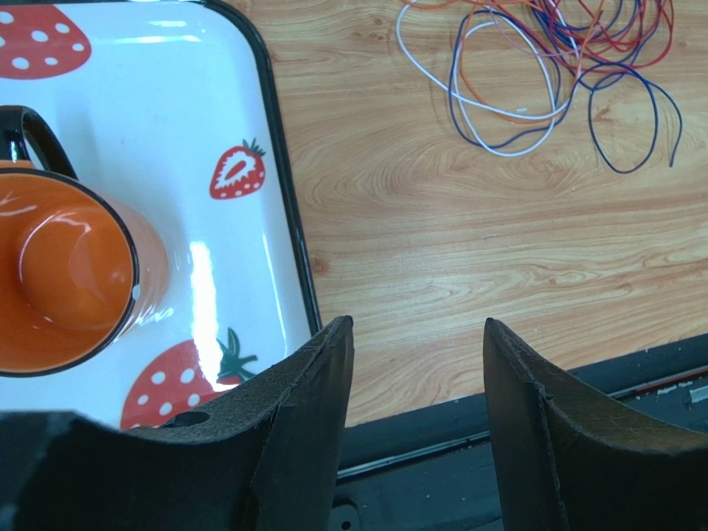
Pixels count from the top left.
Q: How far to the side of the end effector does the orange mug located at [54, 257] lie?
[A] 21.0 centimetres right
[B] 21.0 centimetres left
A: B
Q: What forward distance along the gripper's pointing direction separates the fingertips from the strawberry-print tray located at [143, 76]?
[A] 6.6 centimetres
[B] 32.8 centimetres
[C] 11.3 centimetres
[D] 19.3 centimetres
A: D
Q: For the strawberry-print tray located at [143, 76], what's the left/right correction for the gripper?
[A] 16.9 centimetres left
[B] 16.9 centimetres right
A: A
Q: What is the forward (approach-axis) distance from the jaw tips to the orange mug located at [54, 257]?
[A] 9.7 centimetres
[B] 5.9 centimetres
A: A
